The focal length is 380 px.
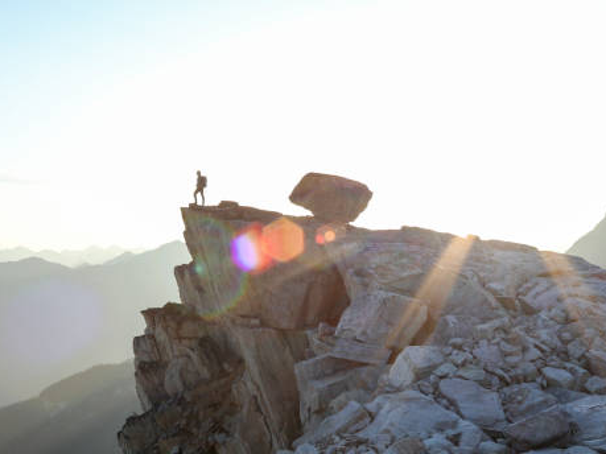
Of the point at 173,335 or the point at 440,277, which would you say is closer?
the point at 440,277

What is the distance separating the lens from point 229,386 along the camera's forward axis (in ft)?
107

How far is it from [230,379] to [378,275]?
18622 millimetres

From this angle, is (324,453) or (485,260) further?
(485,260)

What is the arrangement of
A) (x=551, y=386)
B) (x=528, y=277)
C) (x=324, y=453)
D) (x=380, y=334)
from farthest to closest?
(x=528, y=277) > (x=380, y=334) > (x=551, y=386) > (x=324, y=453)

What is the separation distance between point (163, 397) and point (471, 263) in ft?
106

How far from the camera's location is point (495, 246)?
27.7 m

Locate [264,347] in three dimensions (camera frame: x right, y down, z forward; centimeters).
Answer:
(-253, 813, 2571)

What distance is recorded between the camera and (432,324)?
58.1 ft

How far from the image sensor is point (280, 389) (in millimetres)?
24646

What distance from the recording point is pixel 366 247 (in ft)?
81.2

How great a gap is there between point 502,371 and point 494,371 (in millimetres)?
300

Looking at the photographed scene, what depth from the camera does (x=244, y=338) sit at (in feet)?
89.1

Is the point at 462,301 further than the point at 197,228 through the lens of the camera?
No

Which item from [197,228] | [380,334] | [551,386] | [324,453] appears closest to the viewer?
[324,453]

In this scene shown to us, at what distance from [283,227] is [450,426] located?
18.3 meters

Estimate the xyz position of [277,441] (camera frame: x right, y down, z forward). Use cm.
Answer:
(-152, 1334, 2374)

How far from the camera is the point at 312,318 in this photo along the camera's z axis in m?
25.0

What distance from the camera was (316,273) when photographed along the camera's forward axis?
25.3 meters

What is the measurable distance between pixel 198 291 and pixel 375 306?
877 inches

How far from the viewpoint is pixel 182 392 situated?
36.0 m

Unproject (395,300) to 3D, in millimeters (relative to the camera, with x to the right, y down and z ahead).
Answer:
(4466, 3554, 18070)

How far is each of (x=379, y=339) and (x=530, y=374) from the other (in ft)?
21.1
